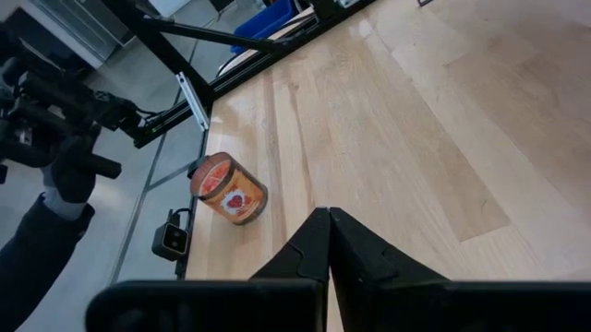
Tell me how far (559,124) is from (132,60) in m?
5.956

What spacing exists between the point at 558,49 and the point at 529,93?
7.2 cm

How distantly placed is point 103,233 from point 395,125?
9.387ft

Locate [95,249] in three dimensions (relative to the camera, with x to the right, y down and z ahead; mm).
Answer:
(-1687, 679, 2468)

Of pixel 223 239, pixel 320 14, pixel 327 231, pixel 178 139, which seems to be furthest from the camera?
pixel 178 139

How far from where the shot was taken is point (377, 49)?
54.1 cm

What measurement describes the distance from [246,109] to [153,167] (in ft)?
8.081

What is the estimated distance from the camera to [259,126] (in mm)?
599

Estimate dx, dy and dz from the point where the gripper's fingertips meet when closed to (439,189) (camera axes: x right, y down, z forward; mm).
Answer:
(146, 5, 218)

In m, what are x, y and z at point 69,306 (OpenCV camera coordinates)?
(-1.658, 1.009, 2.148)

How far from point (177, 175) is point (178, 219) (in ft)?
6.903

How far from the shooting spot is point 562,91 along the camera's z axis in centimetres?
31.8

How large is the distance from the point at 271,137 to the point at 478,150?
1.111 ft

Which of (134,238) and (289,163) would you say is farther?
(134,238)

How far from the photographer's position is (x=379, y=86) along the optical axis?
479 mm

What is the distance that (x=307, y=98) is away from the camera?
567 mm

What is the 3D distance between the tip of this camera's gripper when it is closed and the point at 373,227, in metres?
0.251

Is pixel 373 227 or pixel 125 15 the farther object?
pixel 125 15

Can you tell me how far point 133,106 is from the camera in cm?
80.0

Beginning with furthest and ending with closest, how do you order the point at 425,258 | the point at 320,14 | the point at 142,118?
the point at 142,118 > the point at 320,14 > the point at 425,258

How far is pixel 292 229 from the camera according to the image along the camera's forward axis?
0.403 meters

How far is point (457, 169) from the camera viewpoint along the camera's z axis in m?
0.330

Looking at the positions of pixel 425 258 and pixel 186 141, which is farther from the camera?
pixel 186 141

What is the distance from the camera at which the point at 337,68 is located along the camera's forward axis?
0.574 m

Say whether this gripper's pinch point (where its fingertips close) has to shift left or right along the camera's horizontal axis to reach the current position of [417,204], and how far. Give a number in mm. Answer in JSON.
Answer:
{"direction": "right", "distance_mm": 124}

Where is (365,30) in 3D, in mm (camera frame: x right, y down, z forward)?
(137, -278, 600)

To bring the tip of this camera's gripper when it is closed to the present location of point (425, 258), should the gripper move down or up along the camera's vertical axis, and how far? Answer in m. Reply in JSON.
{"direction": "down", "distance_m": 0.071}
